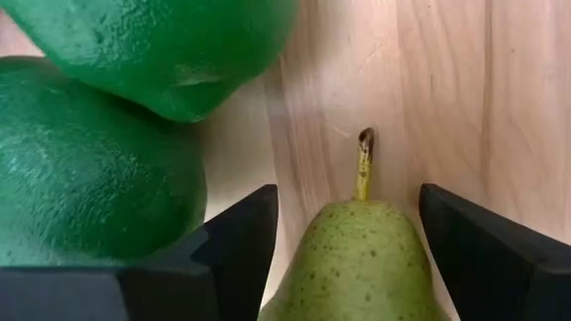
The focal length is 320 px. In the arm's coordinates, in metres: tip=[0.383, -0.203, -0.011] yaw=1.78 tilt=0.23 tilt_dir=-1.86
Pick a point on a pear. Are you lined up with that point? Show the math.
Pear: pixel (358, 276)
Going straight down, the gripper lands at: (349, 201)
Error right in the picture ~ 0.007 m
Error up in the picture ~ -0.002 m
Picture right, in the arm's axes = (cos(yaw), sin(yaw)) = (cos(1.78), sin(1.78)) = (-0.208, 0.978)
Picture up, in the arm's axes = (-sin(yaw), cos(yaw)) = (-0.978, -0.208)
Move = error right * picture right + error up * picture up = 0.007 * (-0.208, 0.978) + (-0.002) * (-0.978, -0.208) = (0.000, 0.007) m
Goal = tip + move = (0.383, -0.203) + (0.000, 0.007) = (0.383, -0.196) m
Length of the move = sqrt(0.000**2 + 0.007**2) = 0.007 m
Lined up (within 0.02 m)? 0.007 < 0.02, so yes
